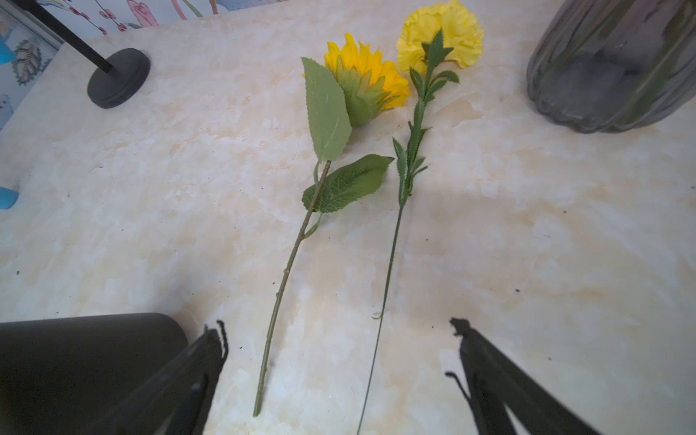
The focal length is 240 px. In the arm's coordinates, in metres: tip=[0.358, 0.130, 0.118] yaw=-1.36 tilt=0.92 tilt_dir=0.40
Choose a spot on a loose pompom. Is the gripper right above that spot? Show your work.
Loose pompom: at (440, 34)
Going straight down, the gripper lands at: (374, 338)
Error right in the picture ≈ 0.079 m
Error up in the picture ≈ 0.234 m
Picture right, in the arm's axes = (cos(yaw), sin(yaw)) = (cos(-1.36), sin(-1.36)) = (0.209, -0.978)
Picture up, in the arm's axes = (-sin(yaw), cos(yaw)) = (0.978, 0.209)
Move = error right · picture right + error up · picture up = 0.079 · (0.209, -0.978) + 0.234 · (0.978, 0.209) = (0.245, -0.028) m
Goal = tip + move = (0.358, 0.130) + (0.245, -0.028) = (0.603, 0.102) m
Distance to move = √(0.245² + (-0.028)²) = 0.247 m
Lined up (within 0.02 m)? 0.247 ≥ 0.02, so no
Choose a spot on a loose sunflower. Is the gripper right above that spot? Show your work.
Loose sunflower: at (361, 82)
Going straight down, the gripper lands at: (374, 338)
Error right in the picture ≈ 0.006 m, ignoring height (the point only appears left of the landing spot because of the viewpoint)
Error up in the picture ≈ 0.186 m
Picture right, in the arm's axes = (cos(yaw), sin(yaw)) = (cos(-1.36), sin(-1.36)) = (0.209, -0.978)
Picture up, in the arm's axes = (-sin(yaw), cos(yaw)) = (0.978, 0.209)
Move = error right · picture right + error up · picture up = 0.006 · (0.209, -0.978) + 0.186 · (0.978, 0.209) = (0.183, 0.033) m
Goal = tip + move = (0.358, 0.130) + (0.183, 0.033) = (0.541, 0.163) m
Distance to move = √(0.183² + 0.033²) = 0.186 m
Lined up (within 0.02 m)? 0.186 ≥ 0.02, so no
